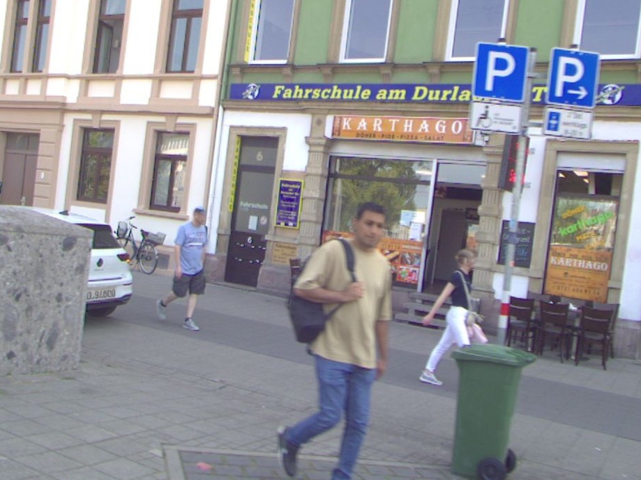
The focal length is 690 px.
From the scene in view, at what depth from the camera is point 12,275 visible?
5667 mm

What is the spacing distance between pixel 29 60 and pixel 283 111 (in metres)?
8.60

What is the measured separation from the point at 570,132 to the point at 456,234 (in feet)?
50.0

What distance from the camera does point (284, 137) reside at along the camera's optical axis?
15150 mm

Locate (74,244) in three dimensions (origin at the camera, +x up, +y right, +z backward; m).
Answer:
(-0.04, -2.26, -6.24)

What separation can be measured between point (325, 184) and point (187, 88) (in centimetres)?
444

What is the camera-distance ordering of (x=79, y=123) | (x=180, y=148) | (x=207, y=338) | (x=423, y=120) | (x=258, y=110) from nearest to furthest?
(x=207, y=338), (x=423, y=120), (x=258, y=110), (x=180, y=148), (x=79, y=123)

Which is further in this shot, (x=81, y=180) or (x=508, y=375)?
(x=81, y=180)

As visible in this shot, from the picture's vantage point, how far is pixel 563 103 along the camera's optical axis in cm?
547

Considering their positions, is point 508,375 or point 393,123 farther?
point 393,123

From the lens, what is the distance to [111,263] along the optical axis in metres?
9.18

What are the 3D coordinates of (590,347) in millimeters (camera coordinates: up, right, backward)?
(-1782, 4598, -11867)

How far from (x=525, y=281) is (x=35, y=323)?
9009 mm

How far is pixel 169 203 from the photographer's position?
16796mm

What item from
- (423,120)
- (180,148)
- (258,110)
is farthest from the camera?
(180,148)

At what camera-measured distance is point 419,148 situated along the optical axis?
1391cm

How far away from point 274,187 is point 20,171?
8710 millimetres

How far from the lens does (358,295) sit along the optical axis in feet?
12.9

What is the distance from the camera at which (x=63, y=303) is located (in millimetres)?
6206

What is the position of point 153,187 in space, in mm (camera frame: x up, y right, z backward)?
(1263, -4176, -17058)

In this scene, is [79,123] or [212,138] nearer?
[212,138]

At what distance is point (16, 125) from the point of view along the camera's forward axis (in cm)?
1906

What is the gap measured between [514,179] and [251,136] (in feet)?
20.5
